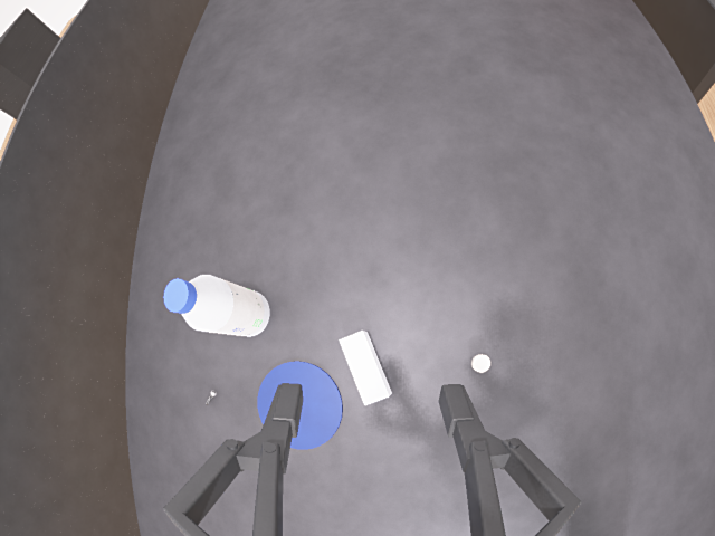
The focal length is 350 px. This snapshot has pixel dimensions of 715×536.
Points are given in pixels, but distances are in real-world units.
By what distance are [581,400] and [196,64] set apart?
829 mm

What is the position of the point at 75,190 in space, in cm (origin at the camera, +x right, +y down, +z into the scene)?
(-57.5, -15.8, 54.3)

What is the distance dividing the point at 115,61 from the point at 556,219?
0.959 metres

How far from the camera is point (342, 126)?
0.448 m

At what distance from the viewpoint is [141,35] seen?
67.1cm

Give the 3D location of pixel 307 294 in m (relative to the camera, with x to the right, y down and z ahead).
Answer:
(-0.057, 0.030, 0.403)

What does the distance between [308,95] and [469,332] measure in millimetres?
395

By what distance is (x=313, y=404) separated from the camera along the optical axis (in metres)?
0.368

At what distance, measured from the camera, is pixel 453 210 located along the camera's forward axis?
0.389 metres

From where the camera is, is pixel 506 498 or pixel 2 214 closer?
pixel 506 498

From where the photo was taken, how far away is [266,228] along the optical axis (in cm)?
43.6

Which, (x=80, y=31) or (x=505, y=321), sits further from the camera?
(x=80, y=31)

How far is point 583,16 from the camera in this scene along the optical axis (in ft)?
1.362

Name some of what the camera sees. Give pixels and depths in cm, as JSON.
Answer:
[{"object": "coaster", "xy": [315, 403], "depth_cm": 36.8}, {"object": "block", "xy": [365, 367], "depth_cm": 34.5}, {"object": "bottle", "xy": [218, 306], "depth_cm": 31.1}, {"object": "cap", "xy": [480, 363], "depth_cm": 33.0}]

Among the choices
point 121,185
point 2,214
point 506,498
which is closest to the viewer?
point 506,498

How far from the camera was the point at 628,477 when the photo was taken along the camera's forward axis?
269 millimetres

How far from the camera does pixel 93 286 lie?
590 mm

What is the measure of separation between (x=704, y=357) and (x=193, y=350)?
662 millimetres
